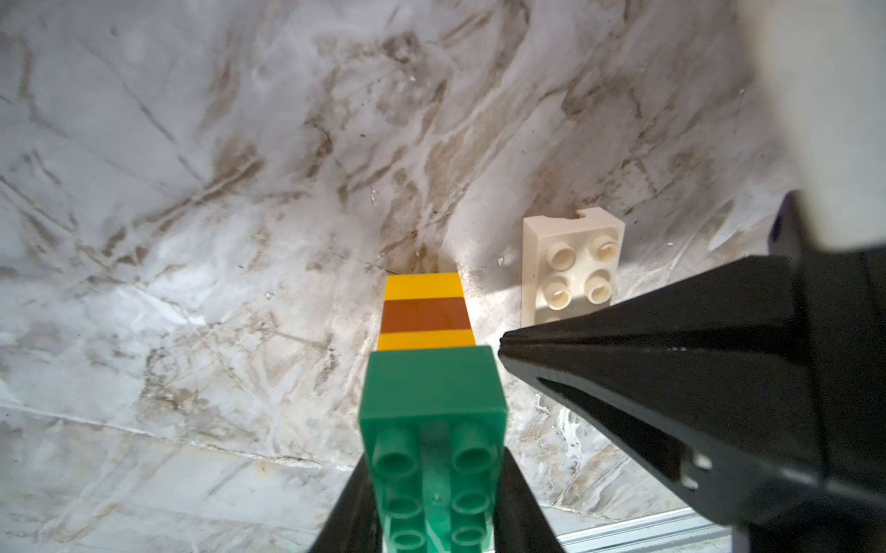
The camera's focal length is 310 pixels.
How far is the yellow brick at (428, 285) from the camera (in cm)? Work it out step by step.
True span ≈ 3.0 cm
Edges: (385, 288), (460, 284)
Apparent span = √((460 − 385)² + (288 − 284)²) = 75 px
Distance = focal length × true span ÷ apparent span = 310 × 3.0 ÷ 75 = 12.4 cm
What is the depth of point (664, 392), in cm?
7.6
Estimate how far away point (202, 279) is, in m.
0.135
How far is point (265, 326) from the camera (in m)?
0.148
